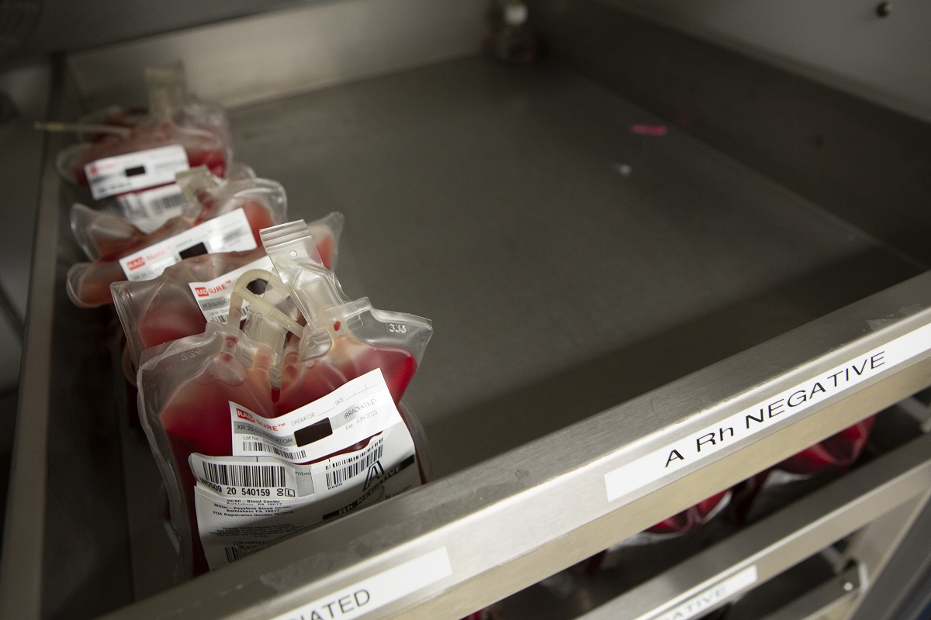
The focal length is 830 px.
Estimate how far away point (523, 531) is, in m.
0.365
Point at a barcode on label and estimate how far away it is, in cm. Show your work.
Pixel: (245, 475)
Endpoints: (204, 472), (284, 477)
Apparent size = √((284 − 204)² + (477 − 472)²) = 80 px
True size ≈ 3.6 cm
Distance from the camera = focal length × true size ÷ apparent size = 830 × 3.6 ÷ 80 = 37.4 cm
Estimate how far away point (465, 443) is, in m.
0.481
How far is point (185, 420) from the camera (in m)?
0.378
